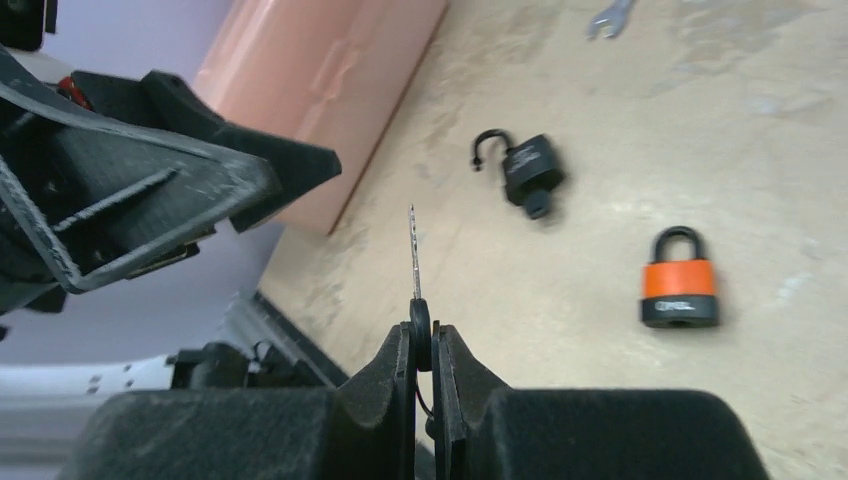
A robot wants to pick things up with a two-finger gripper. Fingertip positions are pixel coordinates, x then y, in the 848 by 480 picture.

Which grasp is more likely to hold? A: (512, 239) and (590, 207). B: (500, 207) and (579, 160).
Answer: B

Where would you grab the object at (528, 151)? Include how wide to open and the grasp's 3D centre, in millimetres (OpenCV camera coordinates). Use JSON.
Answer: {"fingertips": [[503, 203], [576, 165]], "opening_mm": 77, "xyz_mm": [99, -57, 406]}

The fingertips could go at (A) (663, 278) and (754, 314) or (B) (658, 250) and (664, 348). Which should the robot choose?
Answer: B

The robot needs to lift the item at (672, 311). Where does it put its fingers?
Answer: [[630, 298], [739, 296]]

